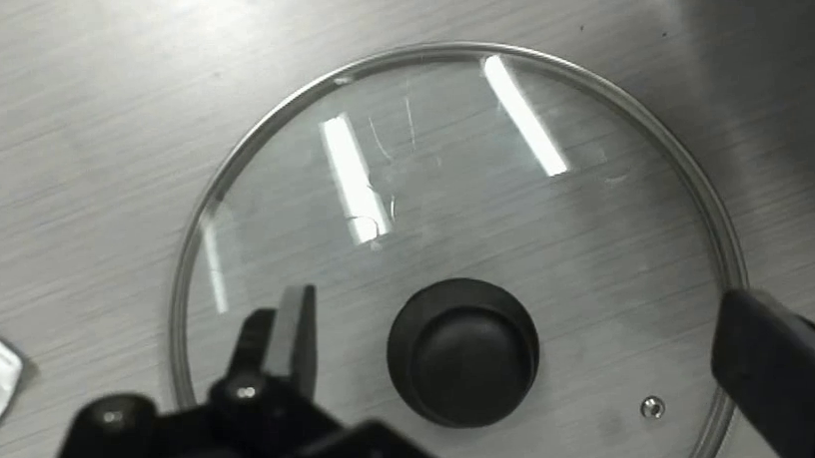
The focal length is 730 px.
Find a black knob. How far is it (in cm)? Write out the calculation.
Position in the image: (460, 337)
Edge pixels: (388, 352), (537, 352)
Size in the image = 537 - 388 = 149 px
Actual size ≈ 5.7 cm
Distance from the camera = focal length × actual size / size in the image = 730 × 5.7 / 149 = 27.9 cm
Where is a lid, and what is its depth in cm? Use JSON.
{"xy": [465, 188], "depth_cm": 31.5}
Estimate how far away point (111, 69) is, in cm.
31.2
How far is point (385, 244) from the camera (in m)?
0.318
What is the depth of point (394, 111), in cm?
31.2
